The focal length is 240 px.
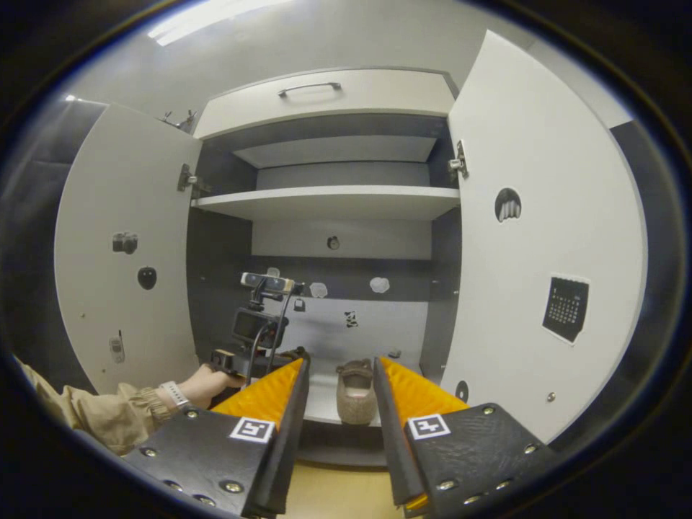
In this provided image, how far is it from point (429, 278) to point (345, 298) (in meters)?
0.22

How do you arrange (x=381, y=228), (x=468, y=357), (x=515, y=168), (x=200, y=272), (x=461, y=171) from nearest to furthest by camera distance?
(x=515, y=168) → (x=468, y=357) → (x=461, y=171) → (x=200, y=272) → (x=381, y=228)

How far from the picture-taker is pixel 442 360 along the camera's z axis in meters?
0.36

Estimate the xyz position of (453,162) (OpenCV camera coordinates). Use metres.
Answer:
(0.155, -0.158, 0.280)

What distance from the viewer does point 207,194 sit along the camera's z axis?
1.341 ft

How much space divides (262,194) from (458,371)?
1.388ft

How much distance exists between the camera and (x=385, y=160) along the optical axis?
0.55 metres

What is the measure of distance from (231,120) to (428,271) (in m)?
0.59

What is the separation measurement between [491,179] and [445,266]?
9.76 inches

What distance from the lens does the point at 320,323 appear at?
592 mm

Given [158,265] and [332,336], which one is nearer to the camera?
[158,265]

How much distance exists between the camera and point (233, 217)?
0.52 metres

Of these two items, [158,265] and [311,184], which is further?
[311,184]

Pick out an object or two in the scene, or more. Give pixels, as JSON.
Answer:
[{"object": "sleeve", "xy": [100, 414]}]

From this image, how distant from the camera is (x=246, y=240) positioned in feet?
1.93

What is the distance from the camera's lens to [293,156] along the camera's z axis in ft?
1.74

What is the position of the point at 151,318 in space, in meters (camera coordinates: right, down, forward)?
(-0.307, 0.103, 0.257)

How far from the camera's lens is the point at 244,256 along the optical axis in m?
0.58
